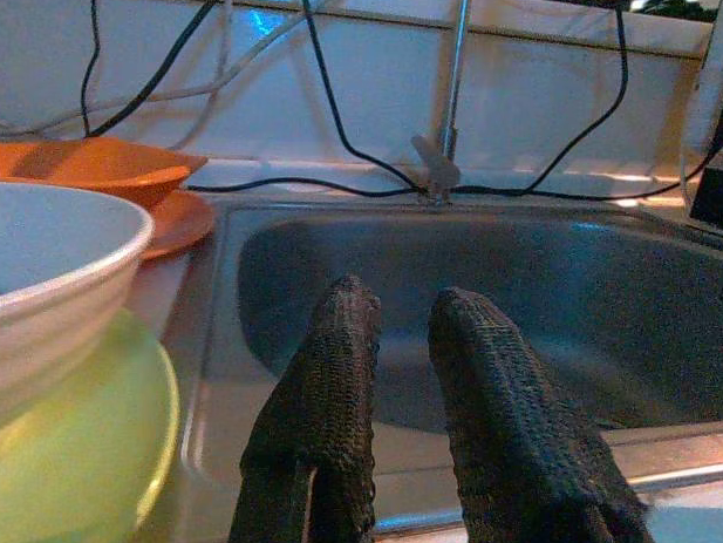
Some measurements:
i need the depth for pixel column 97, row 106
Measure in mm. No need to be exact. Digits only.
462
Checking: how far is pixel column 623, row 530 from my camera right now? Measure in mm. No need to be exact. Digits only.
55
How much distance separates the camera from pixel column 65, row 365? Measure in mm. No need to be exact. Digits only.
123
